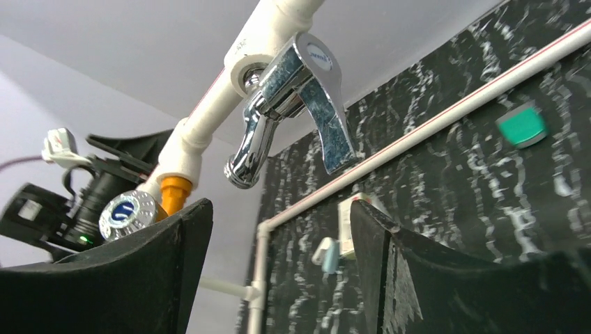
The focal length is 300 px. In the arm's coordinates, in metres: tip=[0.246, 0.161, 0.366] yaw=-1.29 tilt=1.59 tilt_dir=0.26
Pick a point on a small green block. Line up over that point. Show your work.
Small green block: pixel (522, 126)
Where the gripper would land: (550, 323)
Gap right in the image: about 0.088 m (measured in the arm's xy plane; from this camera angle, the point appears left of the landing spot)
Gap up in the image: about 0.219 m
Image right, in the arm's axes = (cos(yaw), sin(yaw)) = (cos(-1.29), sin(-1.29)) = (0.277, -0.961)
Image up, in the arm's axes = (-sin(yaw), cos(yaw)) = (0.961, 0.277)
Move = gap right * image right + gap up * image up = 0.088 * (0.277, -0.961) + 0.219 * (0.961, 0.277) = (0.235, -0.024) m
Goal = tip + move = (0.246, 0.161) + (0.235, -0.024) = (0.481, 0.137) m
Distance to move = sqrt(0.235^2 + (-0.024)^2) = 0.236 m
Already lined up (within 0.02 m)? 0.236 >= 0.02, so no
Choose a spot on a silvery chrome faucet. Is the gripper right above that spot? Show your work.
Silvery chrome faucet: pixel (296, 86)
Where the gripper would land: (550, 323)
Gap right in the image: about 0.044 m (measured in the arm's xy plane; from this camera angle, the point appears left of the landing spot)
Gap up in the image: about 0.029 m
Image right, in the arm's axes = (cos(yaw), sin(yaw)) = (cos(-1.29), sin(-1.29)) = (0.277, -0.961)
Image up, in the arm's axes = (-sin(yaw), cos(yaw)) = (0.961, 0.277)
Move = gap right * image right + gap up * image up = 0.044 * (0.277, -0.961) + 0.029 * (0.961, 0.277) = (0.040, -0.034) m
Goal = tip + move = (0.246, 0.161) + (0.040, -0.034) = (0.286, 0.127) m
Distance to move = sqrt(0.040^2 + (-0.034)^2) = 0.052 m
Lined up (within 0.02 m)? 0.052 >= 0.02, so no
